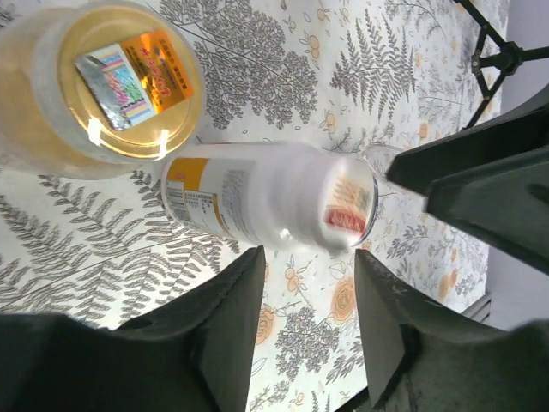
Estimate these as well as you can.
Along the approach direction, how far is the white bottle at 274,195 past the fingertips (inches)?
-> 0.7in
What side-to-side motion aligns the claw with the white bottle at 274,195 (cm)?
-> 1.3cm left
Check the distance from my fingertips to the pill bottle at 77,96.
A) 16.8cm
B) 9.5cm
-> B)
